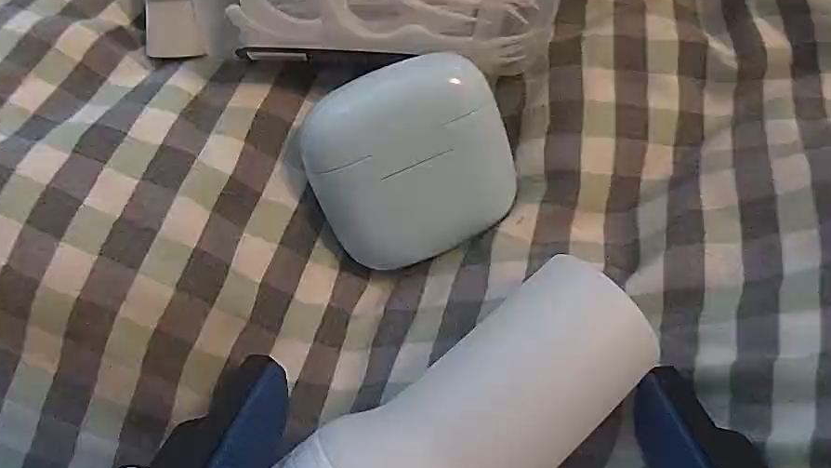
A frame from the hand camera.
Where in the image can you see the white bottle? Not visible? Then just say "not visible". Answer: (454, 450)
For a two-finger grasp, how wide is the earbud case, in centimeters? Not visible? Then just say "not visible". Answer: 5 cm.
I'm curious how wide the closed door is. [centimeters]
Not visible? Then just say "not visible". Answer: not visible
